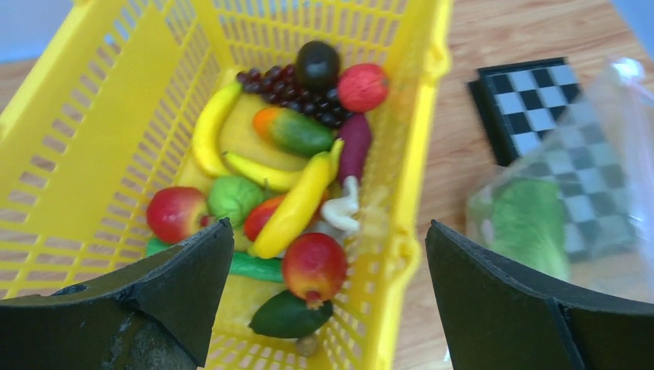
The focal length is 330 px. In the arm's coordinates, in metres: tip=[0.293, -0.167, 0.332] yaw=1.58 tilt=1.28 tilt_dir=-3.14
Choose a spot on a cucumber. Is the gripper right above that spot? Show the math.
Cucumber: pixel (284, 320)
Spot straight below the gripper: (324, 281)
Offset right in the picture ~ -0.043 m
Offset up in the picture ~ -0.038 m
Picture right, in the arm's axes = (cos(yaw), sin(yaw)) = (cos(1.58), sin(1.58)) = (-0.009, 1.000)
Picture up, in the arm's axes = (-sin(yaw), cos(yaw)) = (-1.000, -0.009)
Move = offset right * picture right + offset up * picture up = -0.043 * (-0.009, 1.000) + (-0.038) * (-1.000, -0.009) = (0.038, -0.043) m
Goal = tip + move = (0.293, -0.167) + (0.038, -0.043) = (0.331, -0.210) m
Distance to move = sqrt(0.038**2 + (-0.043)**2) = 0.057 m
Lined up (within 0.02 m)? 0.057 >= 0.02, so no
